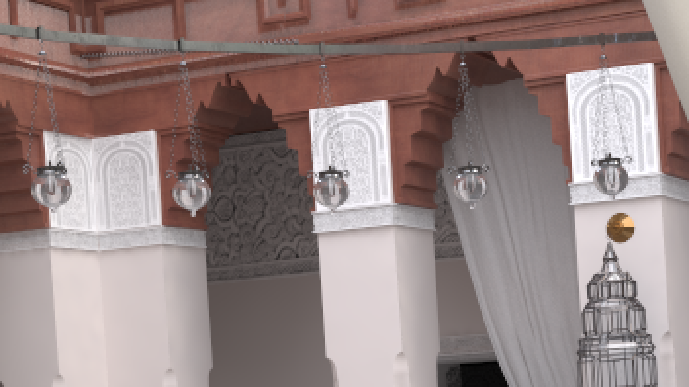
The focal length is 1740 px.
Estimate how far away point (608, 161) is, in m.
3.831
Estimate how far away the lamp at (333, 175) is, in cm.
378.4
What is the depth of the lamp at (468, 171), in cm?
385.8
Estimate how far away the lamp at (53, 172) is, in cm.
346.2
